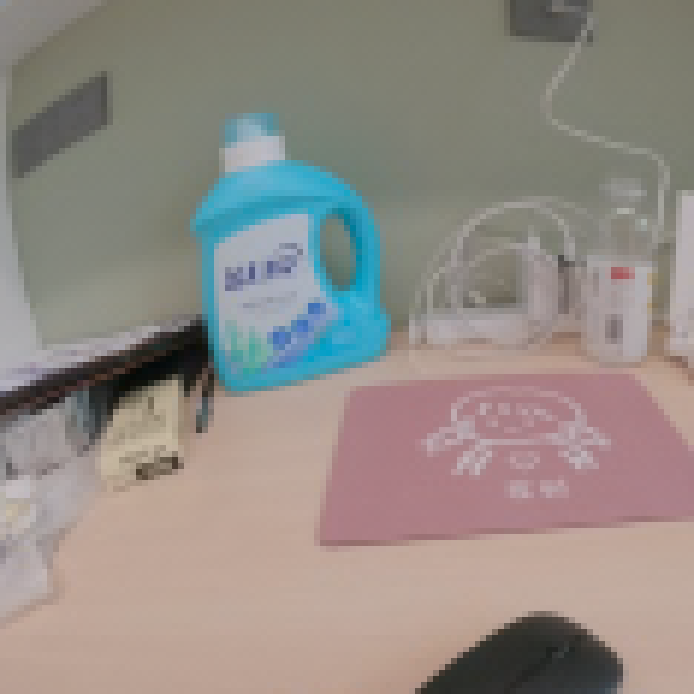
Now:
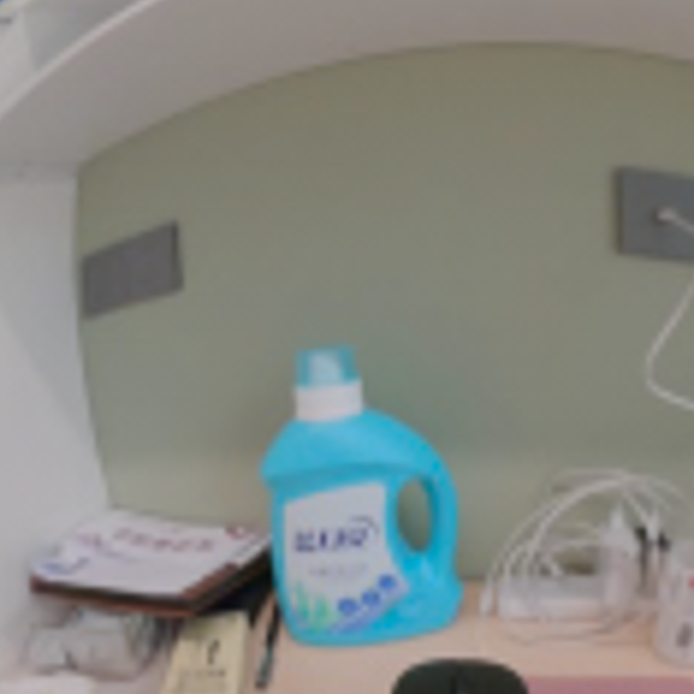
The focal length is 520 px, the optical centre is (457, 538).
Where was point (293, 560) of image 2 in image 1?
[224, 300]
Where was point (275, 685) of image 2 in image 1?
[213, 428]
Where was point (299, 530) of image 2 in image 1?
[229, 268]
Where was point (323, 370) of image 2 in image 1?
[247, 130]
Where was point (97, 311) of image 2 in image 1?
[27, 168]
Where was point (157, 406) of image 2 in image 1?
[84, 229]
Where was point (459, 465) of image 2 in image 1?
[377, 215]
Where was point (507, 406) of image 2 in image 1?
[418, 157]
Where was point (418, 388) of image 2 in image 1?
[333, 152]
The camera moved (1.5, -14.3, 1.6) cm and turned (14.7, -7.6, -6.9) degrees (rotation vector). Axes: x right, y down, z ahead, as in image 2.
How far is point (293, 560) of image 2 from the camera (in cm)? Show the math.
Match in image 1: (224, 300)
Lens distortion: too large to triangulate
Estimated depth ≈ 45.1 cm
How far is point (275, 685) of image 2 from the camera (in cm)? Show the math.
Match in image 1: (213, 428)
Lens distortion: too large to triangulate
Estimated depth ≈ 44.6 cm
